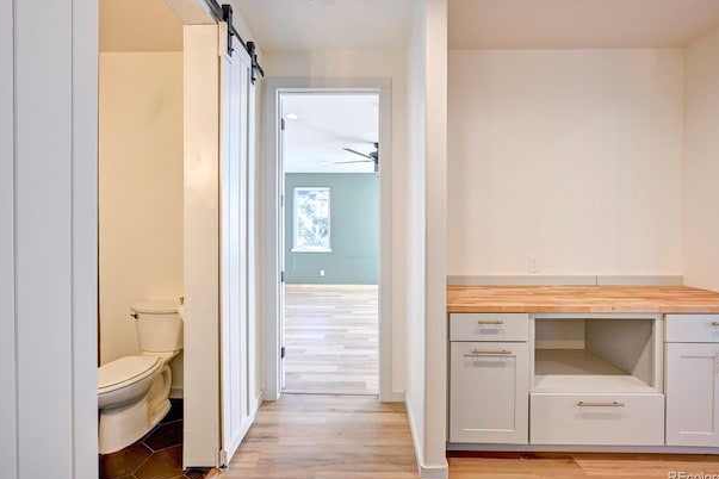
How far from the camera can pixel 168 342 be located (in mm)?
2534

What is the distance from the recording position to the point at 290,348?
403 cm

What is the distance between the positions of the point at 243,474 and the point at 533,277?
7.22ft

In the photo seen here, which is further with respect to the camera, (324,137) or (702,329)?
(324,137)

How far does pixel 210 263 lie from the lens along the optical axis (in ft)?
6.14

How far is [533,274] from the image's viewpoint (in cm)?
261

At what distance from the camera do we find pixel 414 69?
2.26 meters

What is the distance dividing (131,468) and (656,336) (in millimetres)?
2961

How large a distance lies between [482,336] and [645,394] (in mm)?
967

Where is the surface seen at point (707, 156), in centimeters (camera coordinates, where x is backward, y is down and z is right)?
(-236, -55, 229)

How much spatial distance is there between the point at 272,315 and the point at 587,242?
2.35 m

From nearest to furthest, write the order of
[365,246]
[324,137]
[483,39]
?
[483,39] → [324,137] → [365,246]

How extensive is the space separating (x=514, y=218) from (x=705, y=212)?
119 centimetres

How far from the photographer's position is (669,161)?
8.40ft

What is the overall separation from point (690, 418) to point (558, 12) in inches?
95.2

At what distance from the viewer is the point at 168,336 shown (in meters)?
2.53

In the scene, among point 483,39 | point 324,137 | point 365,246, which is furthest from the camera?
point 365,246

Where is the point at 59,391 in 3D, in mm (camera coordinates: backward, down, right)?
(-844, 346, -684)

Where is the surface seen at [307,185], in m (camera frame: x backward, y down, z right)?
(-8.24, -1.23, -1.19)

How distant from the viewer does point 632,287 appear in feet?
8.37

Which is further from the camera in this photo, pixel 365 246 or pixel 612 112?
pixel 365 246

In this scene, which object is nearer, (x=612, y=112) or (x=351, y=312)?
(x=612, y=112)

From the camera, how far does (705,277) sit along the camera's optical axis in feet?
7.88
